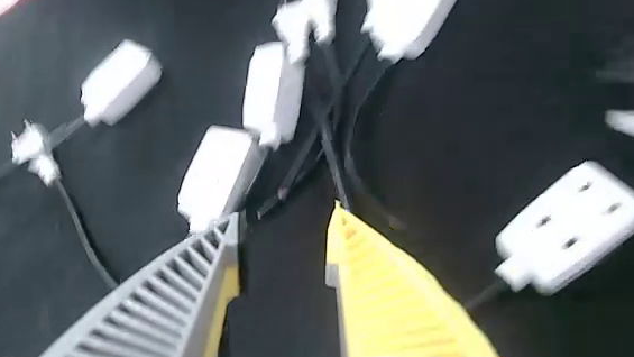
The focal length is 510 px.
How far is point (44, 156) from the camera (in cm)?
33.7
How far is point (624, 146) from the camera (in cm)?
23.1
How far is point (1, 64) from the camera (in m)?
0.417
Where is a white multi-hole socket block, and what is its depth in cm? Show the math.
Location: (569, 225)
Endpoints: (504, 280), (624, 184)
Apparent size = sqrt((624 - 504)^2 + (280 - 184)^2) = 154 px
Real size: about 6.0 cm
Depth = focal length * real size / apparent size = 510 * 6.0 / 154 = 19.9 cm
